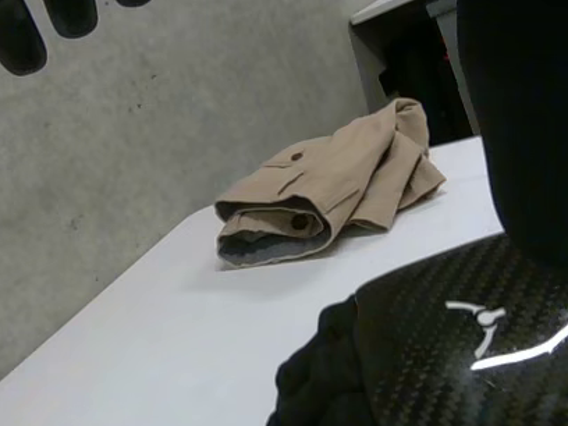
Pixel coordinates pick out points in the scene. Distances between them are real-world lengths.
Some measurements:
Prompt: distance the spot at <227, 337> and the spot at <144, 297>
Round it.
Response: That's roughly 0.22 m.

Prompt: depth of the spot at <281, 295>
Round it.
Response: It's about 0.54 m away.

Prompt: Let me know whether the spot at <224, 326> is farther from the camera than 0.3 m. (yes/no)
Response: yes

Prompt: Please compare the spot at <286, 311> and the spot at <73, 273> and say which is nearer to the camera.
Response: It's the spot at <286, 311>.

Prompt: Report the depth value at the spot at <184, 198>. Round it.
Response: Looks like 0.97 m.

